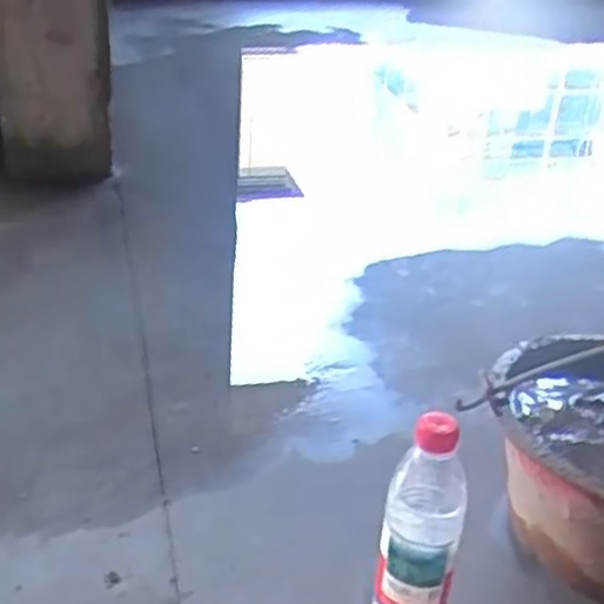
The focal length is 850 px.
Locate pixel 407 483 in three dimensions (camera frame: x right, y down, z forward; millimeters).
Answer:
(87, 151, 725)

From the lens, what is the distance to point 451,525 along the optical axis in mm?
704

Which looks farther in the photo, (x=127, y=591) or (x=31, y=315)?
(x=31, y=315)

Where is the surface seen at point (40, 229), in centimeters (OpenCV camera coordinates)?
(-45.6, -12.6, 144.7)

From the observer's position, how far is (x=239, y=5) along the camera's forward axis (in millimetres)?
2694

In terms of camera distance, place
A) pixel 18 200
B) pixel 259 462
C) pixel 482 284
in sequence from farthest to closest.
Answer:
pixel 18 200, pixel 482 284, pixel 259 462

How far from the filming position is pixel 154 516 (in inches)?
34.91

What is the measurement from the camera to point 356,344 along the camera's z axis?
3.957 feet

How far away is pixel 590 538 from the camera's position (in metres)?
0.791

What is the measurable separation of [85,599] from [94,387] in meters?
0.342

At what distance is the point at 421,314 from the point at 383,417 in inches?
10.77

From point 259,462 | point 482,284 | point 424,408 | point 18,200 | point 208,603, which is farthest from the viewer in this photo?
point 18,200

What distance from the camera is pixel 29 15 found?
137.3cm

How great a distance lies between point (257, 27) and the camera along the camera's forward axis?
280.4cm

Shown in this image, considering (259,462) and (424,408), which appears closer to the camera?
(259,462)

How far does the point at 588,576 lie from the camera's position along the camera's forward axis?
0.813m

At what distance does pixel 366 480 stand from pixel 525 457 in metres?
0.217

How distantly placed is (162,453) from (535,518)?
407 mm

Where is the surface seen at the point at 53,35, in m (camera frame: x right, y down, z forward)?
(-0.436, -0.468, 1.452)

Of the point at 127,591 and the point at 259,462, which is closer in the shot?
the point at 127,591

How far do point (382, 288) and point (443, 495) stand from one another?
25.92 inches

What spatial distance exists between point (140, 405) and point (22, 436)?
0.146 meters

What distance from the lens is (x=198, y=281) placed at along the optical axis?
137.6cm
